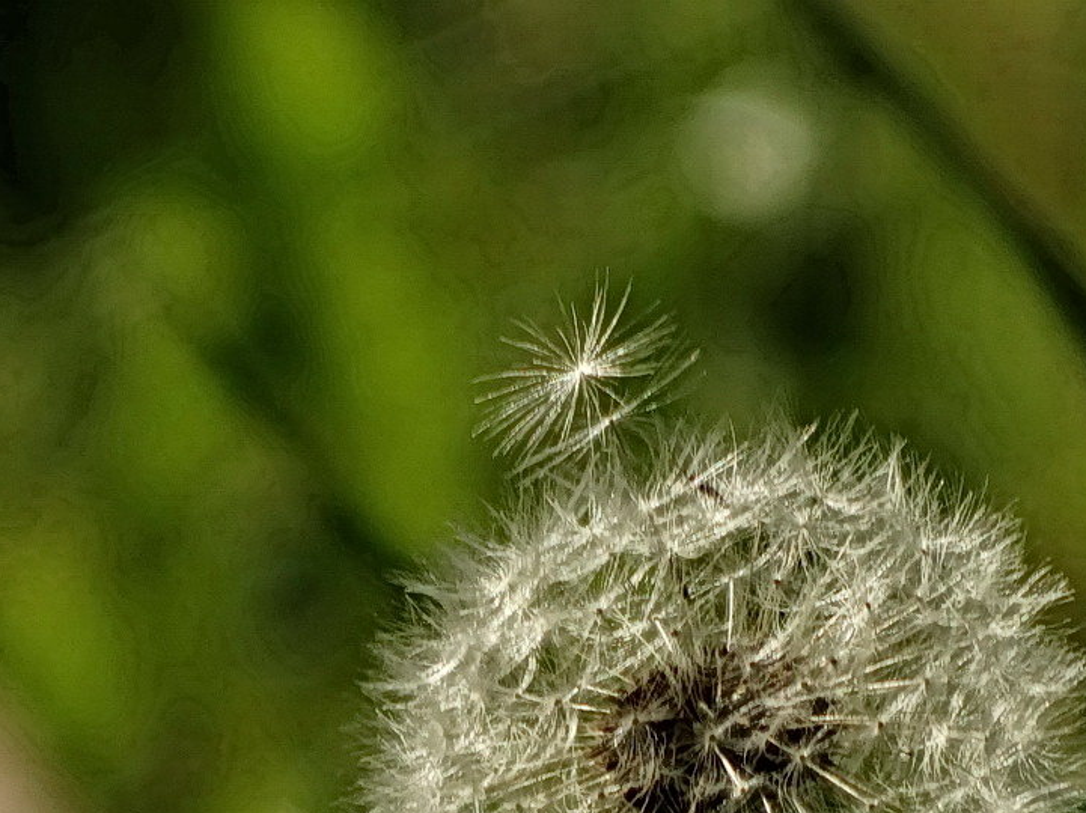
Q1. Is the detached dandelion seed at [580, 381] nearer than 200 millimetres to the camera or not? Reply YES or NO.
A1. YES.

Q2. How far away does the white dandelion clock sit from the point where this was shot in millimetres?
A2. 117 millimetres.

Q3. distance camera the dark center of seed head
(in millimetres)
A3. 117 millimetres.

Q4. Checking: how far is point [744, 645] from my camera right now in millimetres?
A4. 120 millimetres.

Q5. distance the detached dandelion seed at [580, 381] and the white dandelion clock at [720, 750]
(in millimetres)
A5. 24 millimetres.

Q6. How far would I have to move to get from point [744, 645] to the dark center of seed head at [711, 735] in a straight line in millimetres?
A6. 6 millimetres.

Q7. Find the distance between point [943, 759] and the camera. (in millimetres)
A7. 120 millimetres.

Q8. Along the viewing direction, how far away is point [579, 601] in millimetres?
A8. 125 millimetres.

